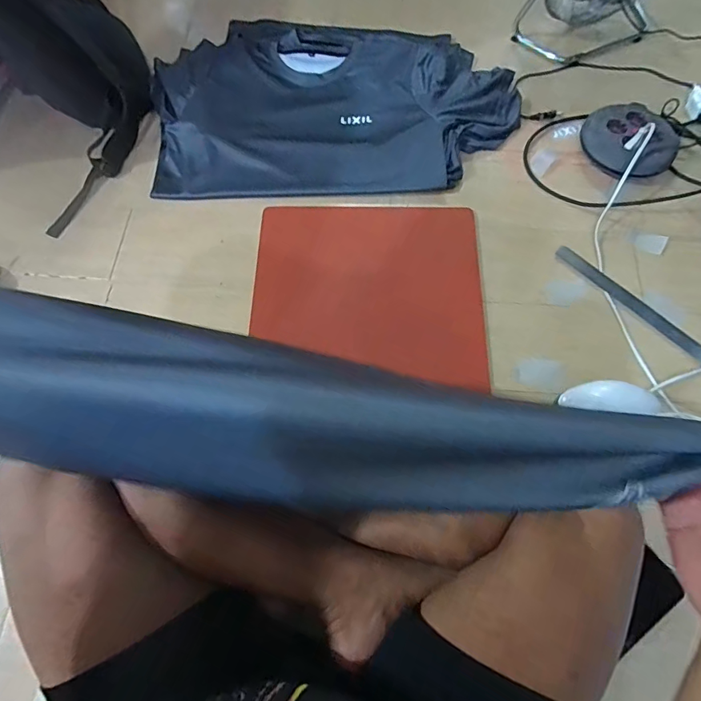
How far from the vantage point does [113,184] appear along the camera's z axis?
826mm

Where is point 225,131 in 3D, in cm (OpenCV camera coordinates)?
(-24.2, -42.5, 83.3)

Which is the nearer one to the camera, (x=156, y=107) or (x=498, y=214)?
(x=498, y=214)

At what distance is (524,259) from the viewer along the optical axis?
75.2 cm

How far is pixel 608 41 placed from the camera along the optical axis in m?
0.928

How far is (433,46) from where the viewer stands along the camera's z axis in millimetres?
900

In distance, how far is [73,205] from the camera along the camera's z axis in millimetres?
820

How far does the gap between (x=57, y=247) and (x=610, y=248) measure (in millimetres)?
998

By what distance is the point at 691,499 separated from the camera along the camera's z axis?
30.2 centimetres

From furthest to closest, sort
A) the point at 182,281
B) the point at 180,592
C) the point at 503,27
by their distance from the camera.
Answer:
the point at 503,27
the point at 182,281
the point at 180,592

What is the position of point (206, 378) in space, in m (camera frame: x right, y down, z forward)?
(-0.093, 0.018, 0.278)

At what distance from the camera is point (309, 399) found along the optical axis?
0.265 m

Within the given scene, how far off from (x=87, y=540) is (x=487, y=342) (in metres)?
0.586

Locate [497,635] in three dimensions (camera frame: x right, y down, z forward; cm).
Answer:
(14.2, 27.6, 41.4)

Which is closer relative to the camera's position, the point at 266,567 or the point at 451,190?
the point at 266,567

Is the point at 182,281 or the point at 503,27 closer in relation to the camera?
the point at 182,281

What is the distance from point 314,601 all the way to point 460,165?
0.743 m

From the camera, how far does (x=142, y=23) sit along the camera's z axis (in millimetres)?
968

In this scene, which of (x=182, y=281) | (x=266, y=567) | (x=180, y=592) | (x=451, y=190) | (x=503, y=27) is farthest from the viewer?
(x=503, y=27)

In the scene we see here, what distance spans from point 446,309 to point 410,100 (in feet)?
1.478

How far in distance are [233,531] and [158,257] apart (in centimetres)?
49.1

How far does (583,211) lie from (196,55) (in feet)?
2.761

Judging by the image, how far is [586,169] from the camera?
80.1 centimetres
